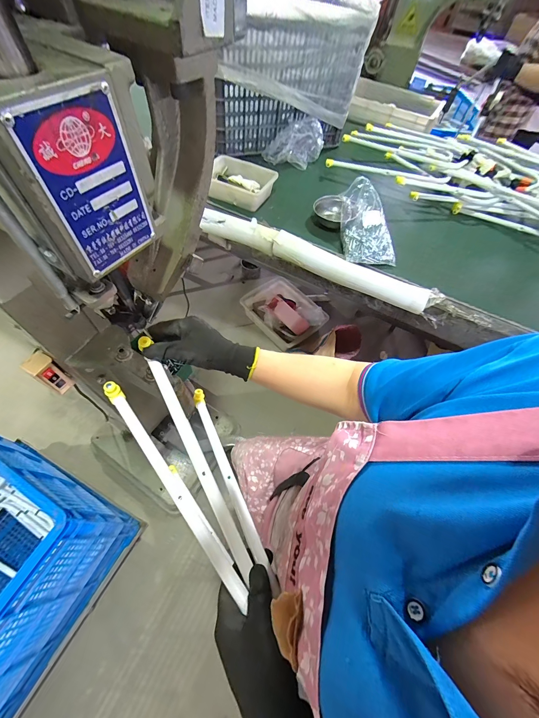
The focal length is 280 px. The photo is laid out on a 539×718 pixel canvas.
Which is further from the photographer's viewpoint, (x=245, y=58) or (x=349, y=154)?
(x=349, y=154)

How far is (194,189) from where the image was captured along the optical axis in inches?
11.08

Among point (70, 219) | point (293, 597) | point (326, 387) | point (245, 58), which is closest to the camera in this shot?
point (70, 219)

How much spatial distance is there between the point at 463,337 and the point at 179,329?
2.783 feet

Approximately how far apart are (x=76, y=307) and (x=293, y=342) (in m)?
1.445

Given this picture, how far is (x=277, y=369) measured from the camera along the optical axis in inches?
15.68

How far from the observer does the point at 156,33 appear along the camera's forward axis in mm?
183

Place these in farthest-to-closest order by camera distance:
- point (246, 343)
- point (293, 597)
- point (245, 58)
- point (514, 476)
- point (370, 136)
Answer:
point (246, 343)
point (370, 136)
point (245, 58)
point (293, 597)
point (514, 476)

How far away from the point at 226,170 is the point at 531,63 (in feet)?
5.997

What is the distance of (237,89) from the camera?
3.211 ft

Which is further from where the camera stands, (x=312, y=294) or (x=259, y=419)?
(x=312, y=294)

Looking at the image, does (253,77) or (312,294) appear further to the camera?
(312,294)

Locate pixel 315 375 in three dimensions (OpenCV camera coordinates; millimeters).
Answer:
(65, 24, 394)

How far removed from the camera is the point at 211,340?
40.3 centimetres

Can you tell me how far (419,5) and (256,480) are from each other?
2.223 m

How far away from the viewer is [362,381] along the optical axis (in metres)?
0.365

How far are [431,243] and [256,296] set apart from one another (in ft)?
3.614

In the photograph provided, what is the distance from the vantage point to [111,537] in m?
0.957

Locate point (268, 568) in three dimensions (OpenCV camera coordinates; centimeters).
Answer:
(-0.1, 25.0, 33.6)

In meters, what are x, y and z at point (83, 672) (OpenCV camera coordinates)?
(-0.622, 1.050, 0.944)

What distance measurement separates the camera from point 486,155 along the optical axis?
1.261 meters

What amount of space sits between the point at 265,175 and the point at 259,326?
89.0 cm

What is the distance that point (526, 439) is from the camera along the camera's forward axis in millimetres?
172
